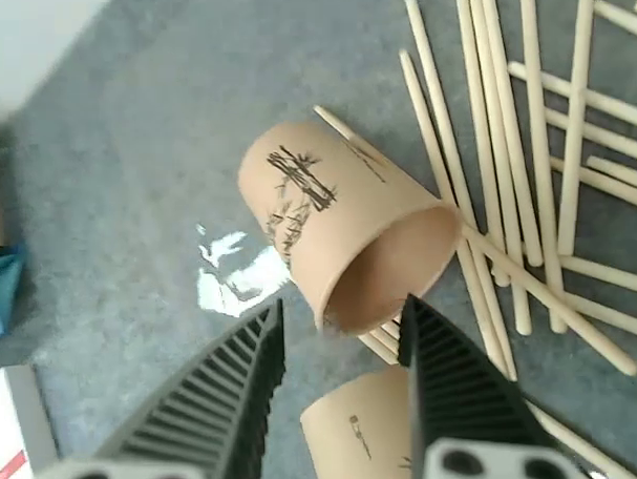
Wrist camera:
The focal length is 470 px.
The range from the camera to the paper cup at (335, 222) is 176 mm.
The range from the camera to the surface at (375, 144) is 252 mm.
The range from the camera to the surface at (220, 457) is 78 mm.
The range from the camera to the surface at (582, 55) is 202 mm.
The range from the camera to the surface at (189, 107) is 334 mm.
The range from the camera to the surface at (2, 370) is 365 mm.
